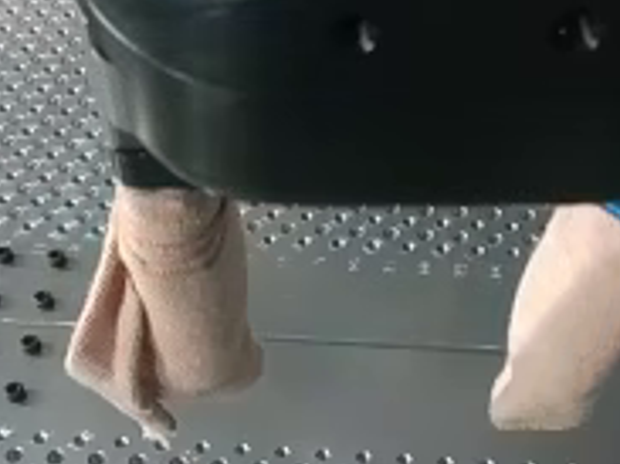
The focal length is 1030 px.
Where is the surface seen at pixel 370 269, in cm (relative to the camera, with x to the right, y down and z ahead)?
(3.4, 2.1, 57.5)

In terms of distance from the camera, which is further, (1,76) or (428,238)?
(1,76)

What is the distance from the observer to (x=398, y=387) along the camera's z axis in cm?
52.1

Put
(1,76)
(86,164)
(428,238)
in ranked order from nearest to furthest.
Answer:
(428,238) < (86,164) < (1,76)

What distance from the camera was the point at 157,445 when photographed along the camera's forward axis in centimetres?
49.9

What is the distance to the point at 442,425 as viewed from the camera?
0.51 m

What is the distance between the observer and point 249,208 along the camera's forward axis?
1.992ft

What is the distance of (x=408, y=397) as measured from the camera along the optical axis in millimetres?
518

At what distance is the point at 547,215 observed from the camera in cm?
60.3

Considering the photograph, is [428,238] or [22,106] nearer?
[428,238]

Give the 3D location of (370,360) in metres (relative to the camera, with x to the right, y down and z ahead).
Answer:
(0.032, 0.067, 0.533)

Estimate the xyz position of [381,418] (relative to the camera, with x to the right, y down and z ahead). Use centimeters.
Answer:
(3.6, 9.3, 50.9)

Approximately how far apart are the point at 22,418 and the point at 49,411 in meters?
0.01

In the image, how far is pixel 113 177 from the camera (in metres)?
0.63

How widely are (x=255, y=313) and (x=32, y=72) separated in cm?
25.5

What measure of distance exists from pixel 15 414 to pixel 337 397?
6.34 inches

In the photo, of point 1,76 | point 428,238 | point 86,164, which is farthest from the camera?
point 1,76

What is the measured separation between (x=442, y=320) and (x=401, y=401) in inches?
2.28

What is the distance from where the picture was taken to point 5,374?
52.9 cm

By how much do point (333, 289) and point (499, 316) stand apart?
9.1 cm

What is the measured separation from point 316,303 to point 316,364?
4.0 cm

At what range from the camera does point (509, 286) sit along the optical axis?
1.861 ft
